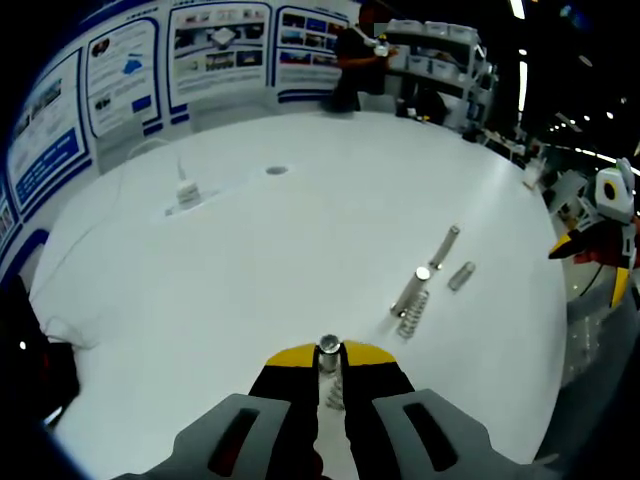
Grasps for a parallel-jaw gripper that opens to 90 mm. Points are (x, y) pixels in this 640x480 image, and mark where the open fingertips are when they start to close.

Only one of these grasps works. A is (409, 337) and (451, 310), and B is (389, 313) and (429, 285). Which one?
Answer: B

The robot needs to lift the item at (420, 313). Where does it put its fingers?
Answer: [[395, 269], [430, 320]]

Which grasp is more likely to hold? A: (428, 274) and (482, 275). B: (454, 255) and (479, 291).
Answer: B

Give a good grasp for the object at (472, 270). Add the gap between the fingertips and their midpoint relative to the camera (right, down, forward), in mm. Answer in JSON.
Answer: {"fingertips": [[456, 254], [469, 301]], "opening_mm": 75, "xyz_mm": [170, 37, 216]}

